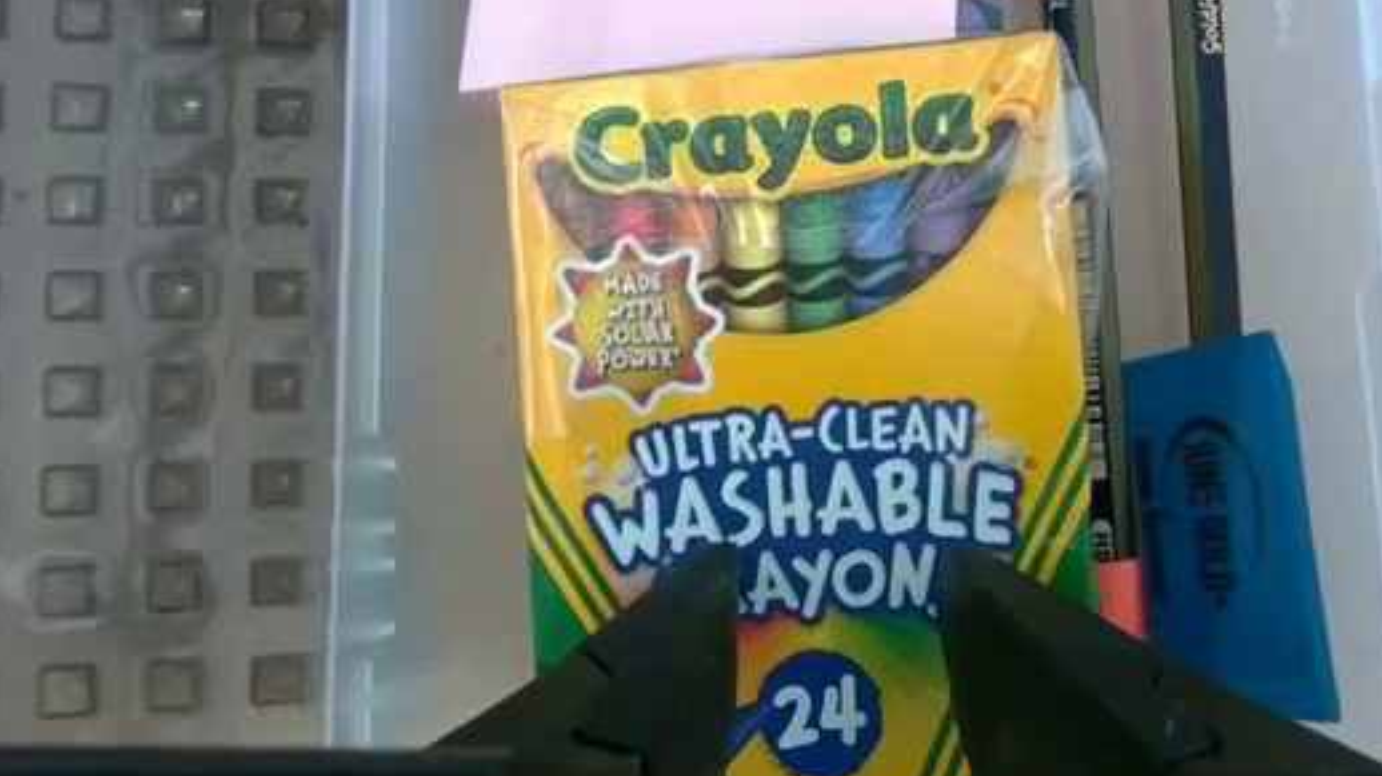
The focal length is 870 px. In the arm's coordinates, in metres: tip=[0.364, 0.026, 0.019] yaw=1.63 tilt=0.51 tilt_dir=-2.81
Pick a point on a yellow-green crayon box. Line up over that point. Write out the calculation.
Yellow-green crayon box: pixel (801, 374)
Spot straight below the gripper: (845, 591)
Error right in the image ≈ -0.004 m
Error up in the image ≈ 0.025 m
Image right, in the arm's axes = (cos(yaw), sin(yaw)) = (cos(1.63), sin(1.63)) = (-0.059, 0.998)
Image up, in the arm's axes = (-sin(yaw), cos(yaw)) = (-0.998, -0.059)
Move = error right × image right + error up × image up = -0.004 × (-0.059, 0.998) + 0.025 × (-0.998, -0.059) = (-0.025, -0.005) m
Goal = tip + move = (0.364, 0.026) + (-0.025, -0.005) = (0.339, 0.021) m
Length of the move = √((-0.025)² + (-0.005)²) = 0.025 m
Lined up to begin with (within 0.02 m)? 0.025 ≥ 0.02, so no
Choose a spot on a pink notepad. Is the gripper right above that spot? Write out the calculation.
Pink notepad: pixel (577, 14)
Spot straight below the gripper: (845, 591)
Error right in the image ≈ -0.037 m
Error up in the image ≈ 0.083 m
Image right, in the arm's axes = (cos(yaw), sin(yaw)) = (cos(1.63), sin(1.63)) = (-0.059, 0.998)
Image up, in the arm's axes = (-sin(yaw), cos(yaw)) = (-0.998, -0.059)
Move = error right × image right + error up × image up = -0.037 × (-0.059, 0.998) + 0.083 × (-0.998, -0.059) = (-0.081, -0.042) m
Goal = tip + move = (0.364, 0.026) + (-0.081, -0.042) = (0.283, -0.016) m
Length of the move = √((-0.081)² + (-0.042)²) = 0.091 m
Lined up (within 0.02 m)? 0.091 ≥ 0.02, so no
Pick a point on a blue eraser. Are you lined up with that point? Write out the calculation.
Blue eraser: pixel (1212, 409)
Spot straight below the gripper: (845, 591)
Error right in the image ≈ 0.050 m
Error up in the image ≈ 0.024 m
Image right, in the arm's axes = (cos(yaw), sin(yaw)) = (cos(1.63), sin(1.63)) = (-0.059, 0.998)
Image up, in the arm's axes = (-sin(yaw), cos(yaw)) = (-0.998, -0.059)
Move = error right × image right + error up × image up = 0.050 × (-0.059, 0.998) + 0.024 × (-0.998, -0.059) = (-0.027, 0.048) m
Goal = tip + move = (0.364, 0.026) + (-0.027, 0.048) = (0.337, 0.074) m
Length of the move = √((-0.027)² + 0.048²) = 0.055 m
Lined up (within 0.02 m)? 0.055 ≥ 0.02, so no
